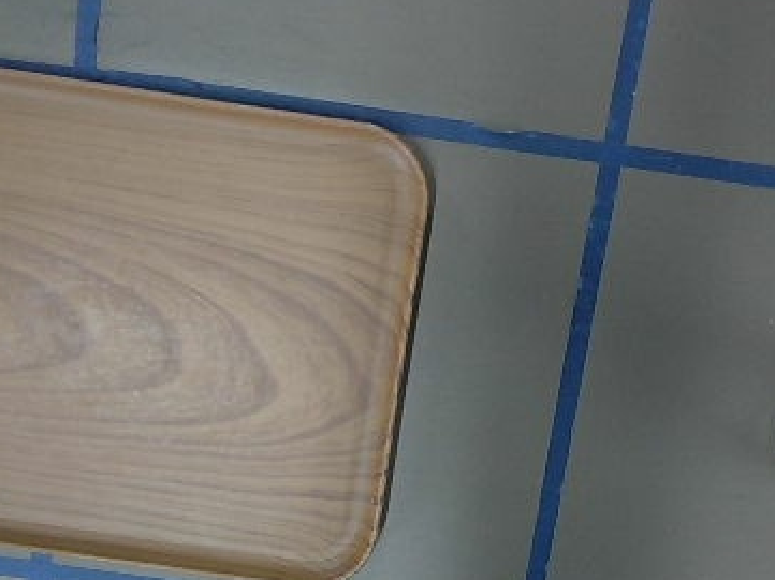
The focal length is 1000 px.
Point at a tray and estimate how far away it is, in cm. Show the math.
Location: (52, 314)
Edges: (30, 545), (98, 84)
Apparent span = sqrt((98 - 30)^2 + (545 - 84)^2) = 466 px
Real span ≈ 22.4 cm
Depth = focal length * real span / apparent span = 1000 * 22.4 / 466 = 48.1 cm
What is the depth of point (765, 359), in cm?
47.4
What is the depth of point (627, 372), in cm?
47.5
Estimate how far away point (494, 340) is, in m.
0.472
